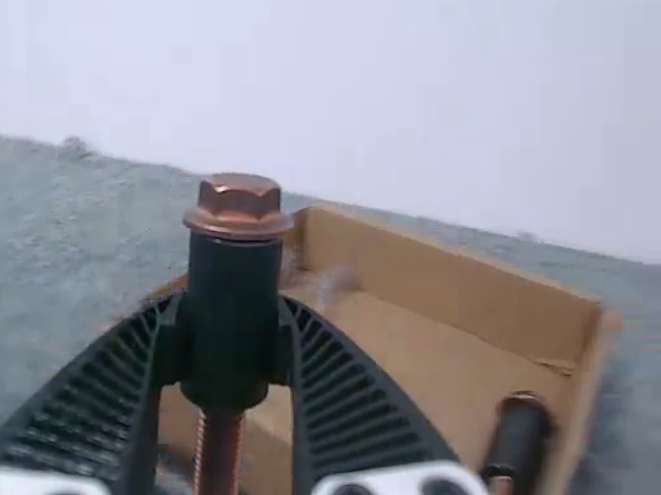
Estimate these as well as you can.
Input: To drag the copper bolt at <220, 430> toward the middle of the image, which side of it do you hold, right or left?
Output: Right.
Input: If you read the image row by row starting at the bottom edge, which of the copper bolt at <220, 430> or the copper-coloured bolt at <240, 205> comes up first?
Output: The copper bolt.
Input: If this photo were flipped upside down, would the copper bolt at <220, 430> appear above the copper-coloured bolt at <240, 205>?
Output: Yes.
